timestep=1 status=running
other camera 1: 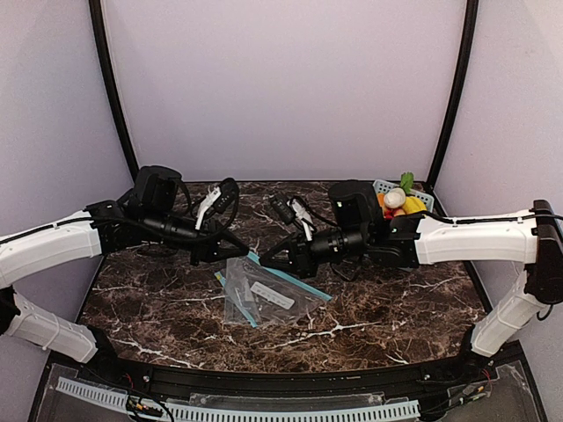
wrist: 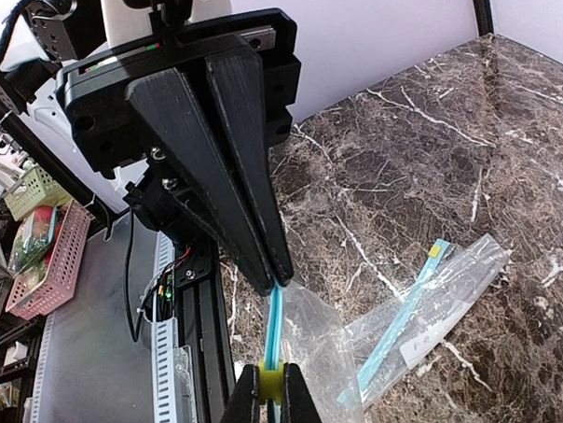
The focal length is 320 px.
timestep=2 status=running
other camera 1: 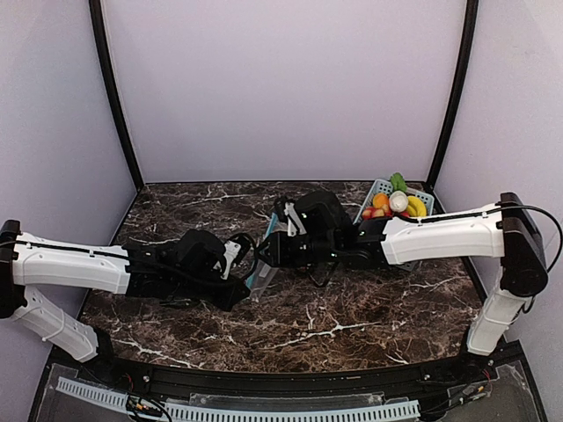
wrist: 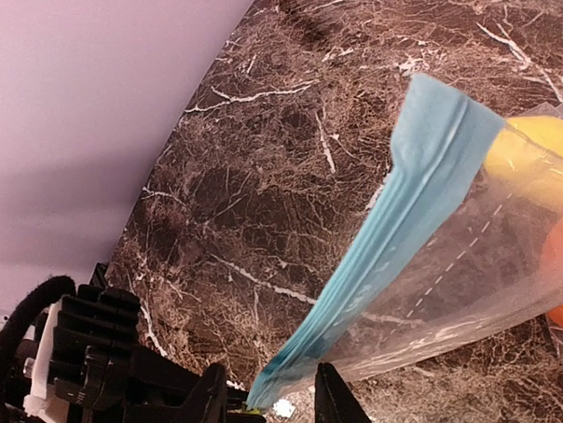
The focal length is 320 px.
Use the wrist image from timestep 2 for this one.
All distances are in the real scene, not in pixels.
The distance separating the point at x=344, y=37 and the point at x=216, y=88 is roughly 24.2cm.
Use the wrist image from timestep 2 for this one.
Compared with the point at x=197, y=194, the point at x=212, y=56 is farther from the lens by 15.9cm.
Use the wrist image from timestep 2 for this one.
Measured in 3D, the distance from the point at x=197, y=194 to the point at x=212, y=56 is 33.4cm.
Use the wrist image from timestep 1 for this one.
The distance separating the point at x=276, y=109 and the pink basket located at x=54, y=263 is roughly 64.7cm.
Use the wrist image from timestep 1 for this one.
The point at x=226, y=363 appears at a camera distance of 34.6cm.
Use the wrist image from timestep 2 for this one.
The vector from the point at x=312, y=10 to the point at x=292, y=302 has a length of 42.1cm.
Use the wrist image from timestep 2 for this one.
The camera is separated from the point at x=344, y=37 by 36.3cm.
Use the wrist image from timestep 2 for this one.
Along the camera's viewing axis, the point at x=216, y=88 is 50.9cm out.
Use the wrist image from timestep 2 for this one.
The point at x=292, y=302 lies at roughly 28.5cm from the camera.
